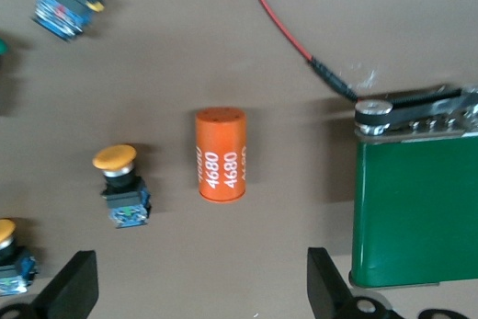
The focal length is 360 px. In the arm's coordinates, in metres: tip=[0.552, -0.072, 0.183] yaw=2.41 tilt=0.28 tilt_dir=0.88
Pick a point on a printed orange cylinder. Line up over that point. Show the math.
Printed orange cylinder: pixel (221, 126)
Spot straight below the gripper: (212, 131)
Error right in the image ≈ 0.007 m
Error up in the image ≈ 0.004 m
Image right, in the arm's axes = (cos(yaw), sin(yaw)) = (cos(2.41), sin(2.41)) = (-0.744, 0.668)
Image up, in the arm's axes = (-sin(yaw), cos(yaw)) = (-0.668, -0.744)
Move = error right · image right + error up · image up = 0.007 · (-0.744, 0.668) + 0.004 · (-0.668, -0.744) = (-0.008, 0.002) m
Target = tip + move = (0.552, -0.072) + (-0.008, 0.002) = (0.544, -0.070) m
Length of the move = √((-0.008)² + 0.002²) = 0.008 m
Already lined up (within 0.02 m)? 0.008 < 0.02, so yes
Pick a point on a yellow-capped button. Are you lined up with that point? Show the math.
Yellow-capped button: pixel (112, 158)
Spot straight below the gripper: (212, 131)
Error right in the image ≈ -0.094 m
Error up in the image ≈ -0.032 m
Image right, in the arm's axes = (cos(yaw), sin(yaw)) = (cos(2.41), sin(2.41)) = (-0.744, 0.668)
Image up, in the arm's axes = (-sin(yaw), cos(yaw)) = (-0.668, -0.744)
Move = error right · image right + error up · image up = -0.094 · (-0.744, 0.668) + (-0.032) · (-0.668, -0.744) = (0.091, -0.039) m
Target = tip + move = (0.552, -0.072) + (0.091, -0.039) = (0.643, -0.111) m
Length of the move = √(0.091² + (-0.039)²) = 0.099 m
Lined up (within 0.02 m)? 0.099 ≥ 0.02, so no
